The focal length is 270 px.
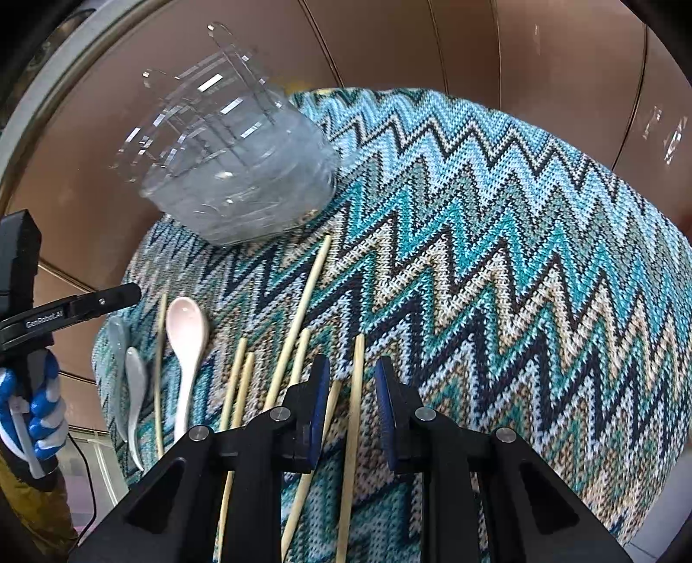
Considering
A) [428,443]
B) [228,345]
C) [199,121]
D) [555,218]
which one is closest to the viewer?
[428,443]

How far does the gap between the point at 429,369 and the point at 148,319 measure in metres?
0.29

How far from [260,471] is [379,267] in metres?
0.14

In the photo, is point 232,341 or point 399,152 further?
point 399,152

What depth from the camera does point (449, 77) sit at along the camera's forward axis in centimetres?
47.2

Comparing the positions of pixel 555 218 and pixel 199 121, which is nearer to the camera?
pixel 199 121

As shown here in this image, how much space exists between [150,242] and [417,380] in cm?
36.9

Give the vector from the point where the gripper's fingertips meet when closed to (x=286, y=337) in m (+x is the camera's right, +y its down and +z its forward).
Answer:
(-0.044, -0.008, 0.043)

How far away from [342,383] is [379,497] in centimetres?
7.2

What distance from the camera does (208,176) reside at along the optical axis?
139 millimetres

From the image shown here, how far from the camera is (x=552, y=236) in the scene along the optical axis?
0.458 feet

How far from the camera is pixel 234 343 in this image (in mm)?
183

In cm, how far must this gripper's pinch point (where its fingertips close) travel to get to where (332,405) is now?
3.3

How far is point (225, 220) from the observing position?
0.18 m

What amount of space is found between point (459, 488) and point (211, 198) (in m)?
0.20

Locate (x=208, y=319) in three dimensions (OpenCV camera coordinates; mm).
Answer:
(-120, 21, 201)

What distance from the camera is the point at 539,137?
0.17m

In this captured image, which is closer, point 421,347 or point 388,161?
point 421,347

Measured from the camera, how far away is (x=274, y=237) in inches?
8.29

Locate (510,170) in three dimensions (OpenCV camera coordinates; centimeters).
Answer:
(12.6, -9.9, 16.7)

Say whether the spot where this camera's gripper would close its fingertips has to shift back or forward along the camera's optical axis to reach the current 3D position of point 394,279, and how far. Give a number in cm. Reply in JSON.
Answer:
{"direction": "forward", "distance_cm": 3.5}

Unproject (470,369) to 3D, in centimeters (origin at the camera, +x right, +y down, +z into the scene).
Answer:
(6.4, 4.0, 13.0)

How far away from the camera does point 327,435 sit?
139mm

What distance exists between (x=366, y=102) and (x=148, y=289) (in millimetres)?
341

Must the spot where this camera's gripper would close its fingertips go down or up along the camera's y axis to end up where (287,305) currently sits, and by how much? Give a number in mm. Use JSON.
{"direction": "up", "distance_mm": 29}

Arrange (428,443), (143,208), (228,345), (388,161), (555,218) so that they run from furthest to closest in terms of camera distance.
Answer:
(143,208)
(388,161)
(228,345)
(555,218)
(428,443)

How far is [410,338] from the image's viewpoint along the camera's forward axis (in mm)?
147
